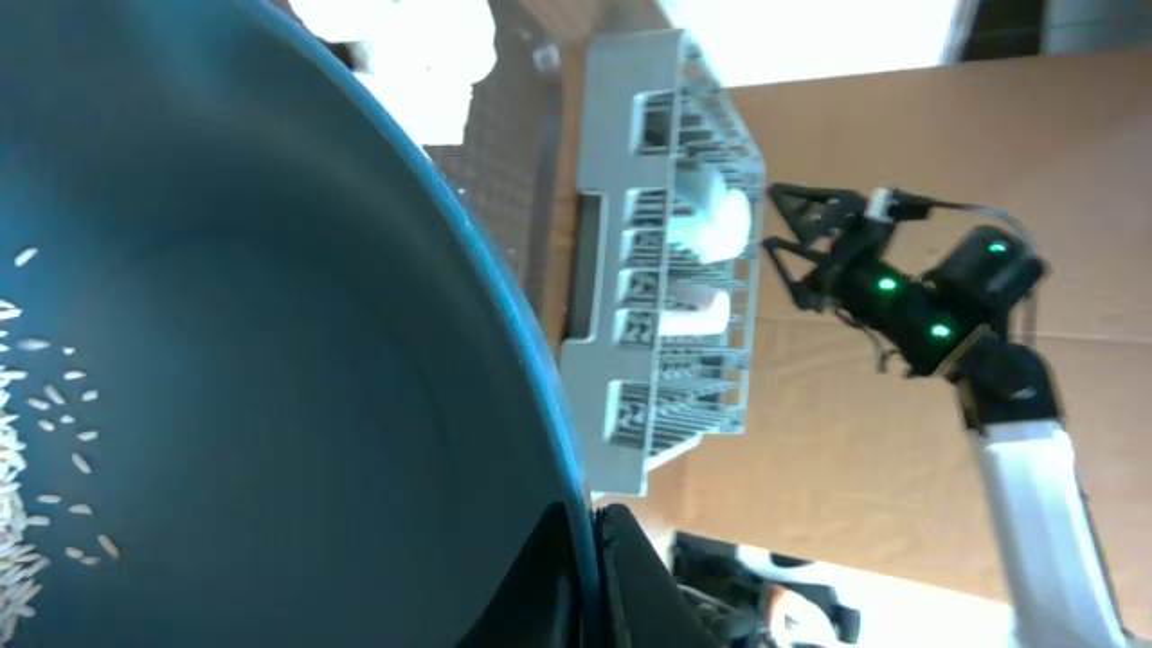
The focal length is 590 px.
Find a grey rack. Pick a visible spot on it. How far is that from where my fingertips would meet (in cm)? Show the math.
Where the fingertips would meet: at (575, 533), depth ~ 9.5 cm
Grey rack: at (657, 96), depth ~ 57.1 cm
Ahead = object depth - fingertip depth = 57.1 - 9.5 = 47.6 cm
Right of the fingertips ~ 7.6 cm
Down from the fingertips ~ -25.9 cm
Total distance = sqrt(ahead**2 + right**2 + down**2) = sqrt(47.6**2 + 7.6**2 + (-25.9)**2) = 54.7 cm
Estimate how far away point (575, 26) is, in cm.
57.5
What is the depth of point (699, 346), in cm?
89.2
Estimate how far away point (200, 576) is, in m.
0.139
